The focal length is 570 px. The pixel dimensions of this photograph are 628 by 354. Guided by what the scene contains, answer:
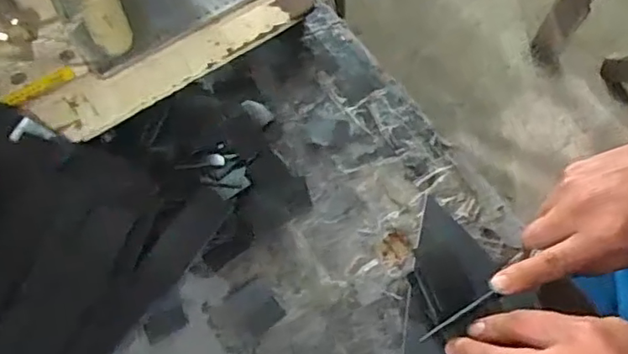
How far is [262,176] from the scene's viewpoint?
1.521ft

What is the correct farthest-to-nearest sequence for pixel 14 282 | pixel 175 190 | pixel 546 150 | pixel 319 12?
pixel 546 150
pixel 319 12
pixel 175 190
pixel 14 282

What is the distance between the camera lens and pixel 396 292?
16.72 inches

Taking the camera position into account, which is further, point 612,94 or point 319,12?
point 612,94

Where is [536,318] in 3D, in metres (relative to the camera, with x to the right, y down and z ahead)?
(0.135, 0.086, 0.347)

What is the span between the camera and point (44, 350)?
37.8 cm

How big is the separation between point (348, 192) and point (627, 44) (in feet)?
4.461

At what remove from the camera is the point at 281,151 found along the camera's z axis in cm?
48.2

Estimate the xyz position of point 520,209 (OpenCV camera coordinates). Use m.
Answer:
(0.456, 0.072, 1.255)

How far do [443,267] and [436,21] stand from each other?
4.252 feet

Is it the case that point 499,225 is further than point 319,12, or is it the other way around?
point 319,12

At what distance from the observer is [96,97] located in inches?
18.32

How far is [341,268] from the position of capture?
1.427 ft

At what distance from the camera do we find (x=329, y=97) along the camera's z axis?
51.2cm

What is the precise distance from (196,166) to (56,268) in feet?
0.407

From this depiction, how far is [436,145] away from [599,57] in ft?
4.035

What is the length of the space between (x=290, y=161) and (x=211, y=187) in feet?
0.230

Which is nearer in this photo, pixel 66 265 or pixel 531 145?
pixel 66 265

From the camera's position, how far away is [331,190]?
465mm

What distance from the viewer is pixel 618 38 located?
5.040 feet

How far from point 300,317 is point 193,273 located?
8.4 cm

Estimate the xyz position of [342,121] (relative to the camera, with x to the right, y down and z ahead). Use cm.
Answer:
(2.5, -4.9, 50.0)

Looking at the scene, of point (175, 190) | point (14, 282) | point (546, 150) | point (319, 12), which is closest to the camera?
point (14, 282)
